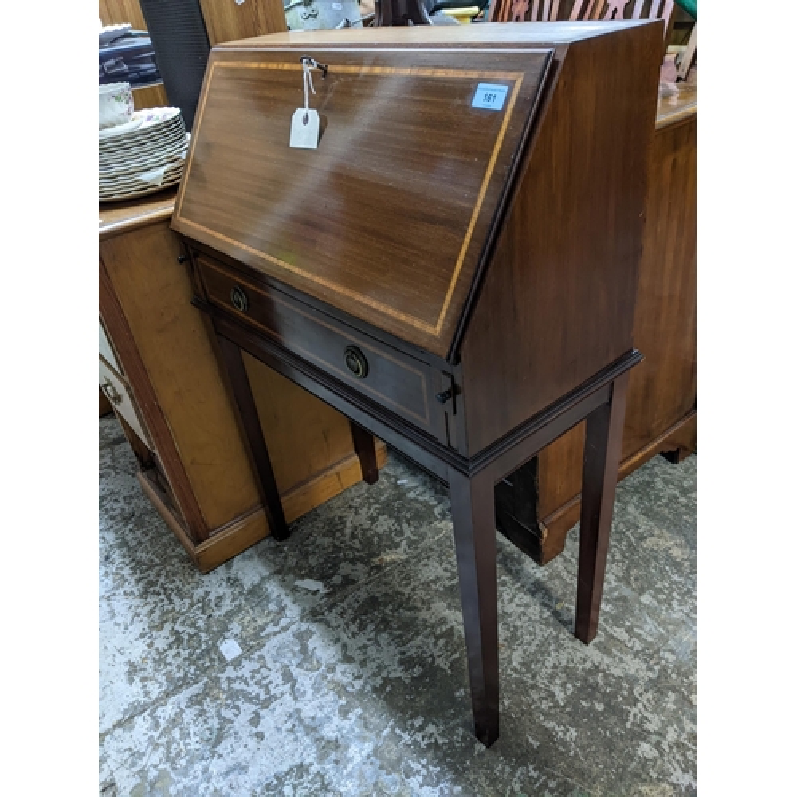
Q1. Does a 2 meters opening suffice to grasp the inlaid mahogany bureau across its width?
A1. yes

Q2. Not the pixel distance, the real one: how far is the inlaid mahogany bureau at [434, 259] from the stack of white plate at [142, 155]?
A2. The distance is about 0.94 meters.

Q3. How long would the inlaid mahogany bureau be if I held it up to a ruler?
A3. It comes to about 1.08 meters.

Q4. The cabinet leg at [477, 595] — real length?
A4. 0.49 meters, roughly.

